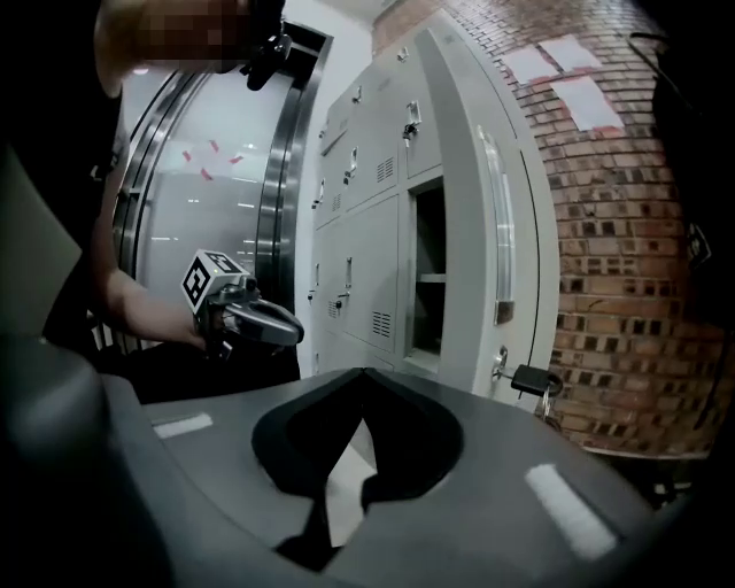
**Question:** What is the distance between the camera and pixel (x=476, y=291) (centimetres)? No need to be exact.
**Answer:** 6 cm

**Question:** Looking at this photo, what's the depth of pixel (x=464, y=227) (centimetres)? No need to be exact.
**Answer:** 6 cm

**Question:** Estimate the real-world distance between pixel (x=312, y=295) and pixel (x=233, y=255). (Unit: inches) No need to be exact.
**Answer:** 21 in

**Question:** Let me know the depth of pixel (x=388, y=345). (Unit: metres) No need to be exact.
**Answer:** 0.45 m

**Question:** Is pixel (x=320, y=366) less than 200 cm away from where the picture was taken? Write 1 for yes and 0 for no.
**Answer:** 1

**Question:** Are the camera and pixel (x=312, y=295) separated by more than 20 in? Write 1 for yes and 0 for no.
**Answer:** 1

